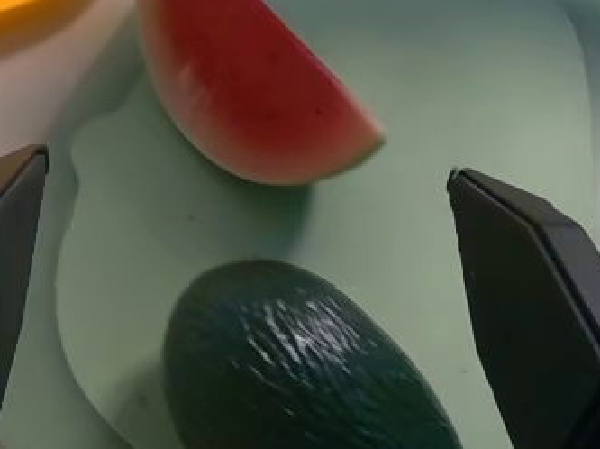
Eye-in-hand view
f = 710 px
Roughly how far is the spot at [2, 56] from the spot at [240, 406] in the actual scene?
202 mm
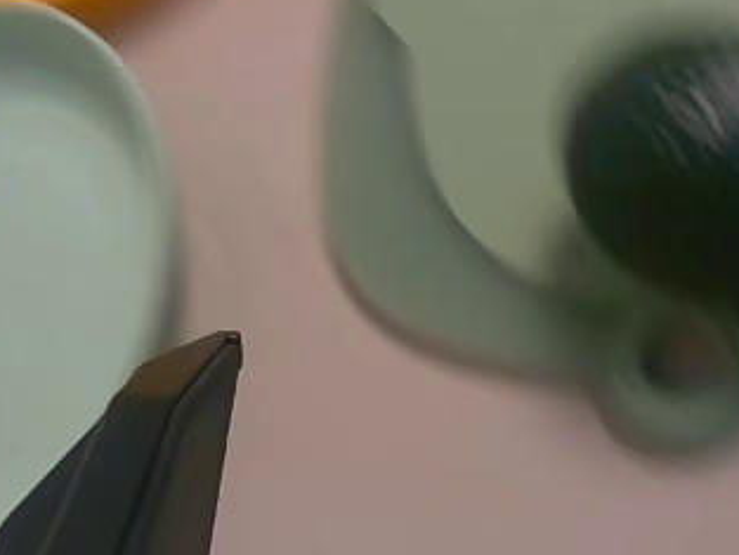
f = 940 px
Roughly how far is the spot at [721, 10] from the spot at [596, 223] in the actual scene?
82 mm
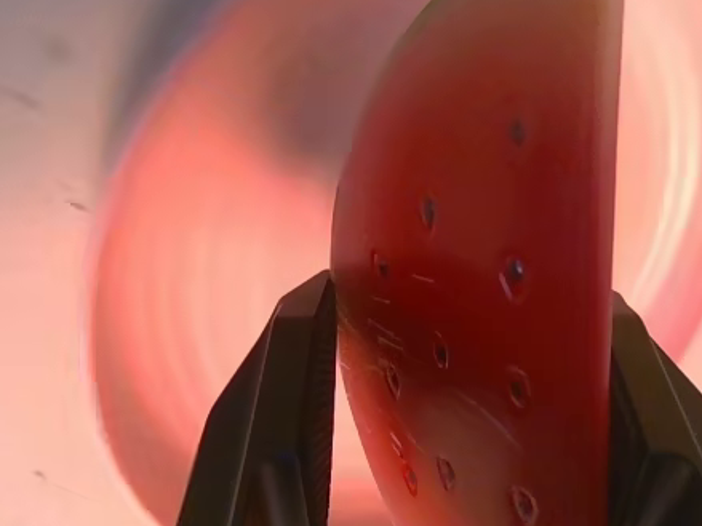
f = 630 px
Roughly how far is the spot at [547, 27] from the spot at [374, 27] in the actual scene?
76 mm
